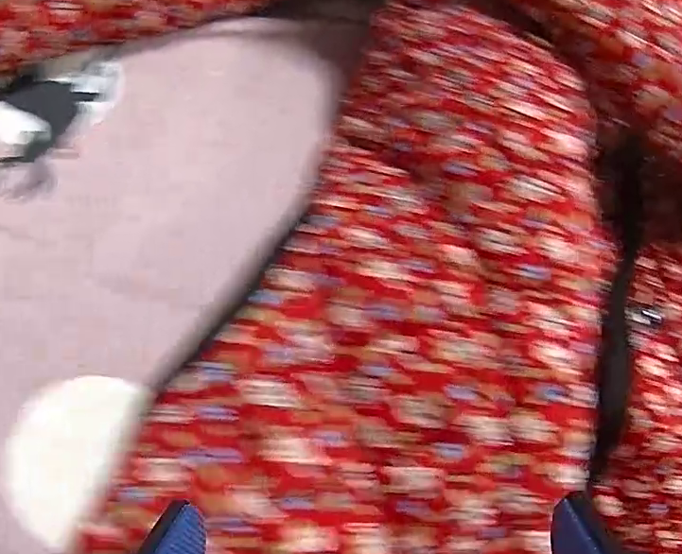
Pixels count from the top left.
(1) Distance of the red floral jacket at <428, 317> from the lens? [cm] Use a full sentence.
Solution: The distance from the camera to the red floral jacket at <428, 317> comes out to 21.9 cm.
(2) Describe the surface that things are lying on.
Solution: A plain, pale pinkish surface
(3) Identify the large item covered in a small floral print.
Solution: It is a piece of clothing that looks like a jacket.
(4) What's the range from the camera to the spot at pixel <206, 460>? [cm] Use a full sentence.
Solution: Looking through the camera, the spot at pixel <206, 460> is about 19.2 cm away.
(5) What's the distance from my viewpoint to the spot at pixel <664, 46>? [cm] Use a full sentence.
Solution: The spot at pixel <664, 46> lies at roughly 25.5 cm from the camera.
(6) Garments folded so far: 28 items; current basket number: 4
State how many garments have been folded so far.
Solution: So far, 28 items have been folded.
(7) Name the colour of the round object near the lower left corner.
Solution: The round object is creamy white.
